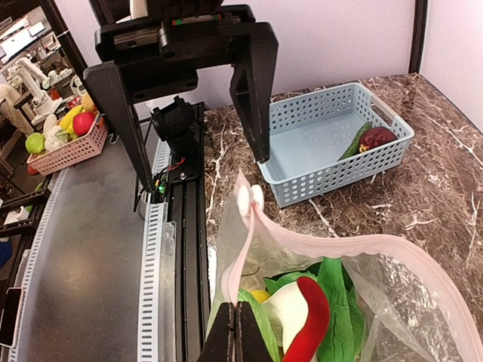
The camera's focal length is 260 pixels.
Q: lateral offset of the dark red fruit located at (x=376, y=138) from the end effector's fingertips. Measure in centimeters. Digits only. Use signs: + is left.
-25.4
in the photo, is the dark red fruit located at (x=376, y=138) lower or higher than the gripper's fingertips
higher
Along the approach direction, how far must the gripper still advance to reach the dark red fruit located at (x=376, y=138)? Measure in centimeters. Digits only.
34.8
